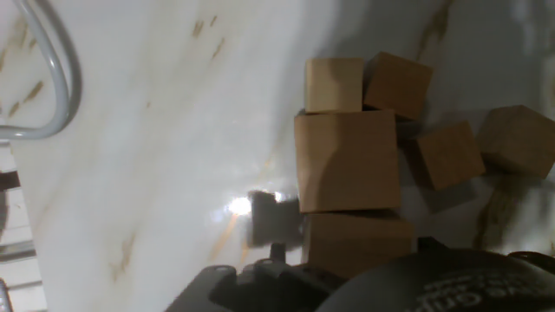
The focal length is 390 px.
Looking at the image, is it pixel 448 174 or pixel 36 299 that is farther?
pixel 36 299

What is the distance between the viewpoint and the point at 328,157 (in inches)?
7.97

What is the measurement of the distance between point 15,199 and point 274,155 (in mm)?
174

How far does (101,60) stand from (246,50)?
3.70 inches

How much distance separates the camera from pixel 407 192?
258 mm

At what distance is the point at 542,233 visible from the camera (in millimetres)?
262

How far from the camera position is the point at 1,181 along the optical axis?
0.26 meters

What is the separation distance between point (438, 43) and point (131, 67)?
200 millimetres

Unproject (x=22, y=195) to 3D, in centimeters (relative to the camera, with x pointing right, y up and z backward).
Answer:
(-17.2, -2.5, -26.0)

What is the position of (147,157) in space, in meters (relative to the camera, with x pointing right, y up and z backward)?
(-0.089, 0.000, -0.259)

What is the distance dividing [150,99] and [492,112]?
0.714ft

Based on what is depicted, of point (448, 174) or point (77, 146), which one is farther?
point (77, 146)

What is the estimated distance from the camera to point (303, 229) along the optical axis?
0.25 metres

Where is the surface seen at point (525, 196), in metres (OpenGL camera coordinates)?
(0.160, -0.026, -0.260)

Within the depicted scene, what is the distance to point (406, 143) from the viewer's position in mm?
239

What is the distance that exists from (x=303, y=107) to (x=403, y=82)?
2.69 inches

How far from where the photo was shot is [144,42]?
0.25 metres

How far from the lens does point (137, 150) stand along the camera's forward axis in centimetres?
25.8

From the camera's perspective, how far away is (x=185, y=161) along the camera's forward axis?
259 mm

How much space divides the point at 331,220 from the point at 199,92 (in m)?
0.12
